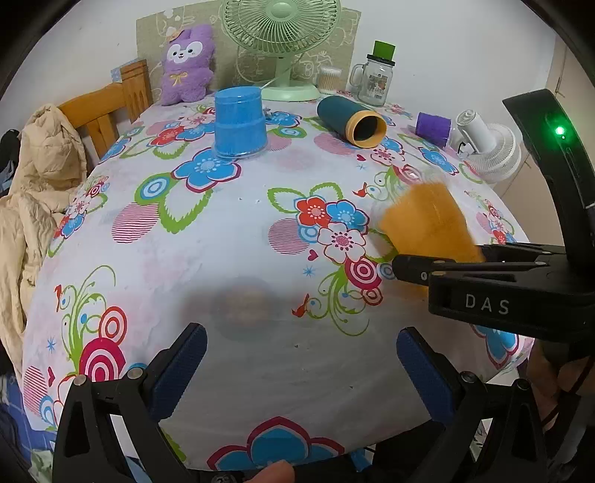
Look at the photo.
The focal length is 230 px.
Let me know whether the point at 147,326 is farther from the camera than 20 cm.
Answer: No.
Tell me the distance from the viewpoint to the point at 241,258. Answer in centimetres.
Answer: About 16.9 cm.
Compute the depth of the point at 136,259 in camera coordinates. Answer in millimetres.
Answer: About 157 mm.
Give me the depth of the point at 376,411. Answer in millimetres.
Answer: About 114 mm.
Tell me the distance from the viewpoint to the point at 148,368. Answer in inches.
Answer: About 2.7 in.
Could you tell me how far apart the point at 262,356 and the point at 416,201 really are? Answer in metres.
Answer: About 0.142 m.
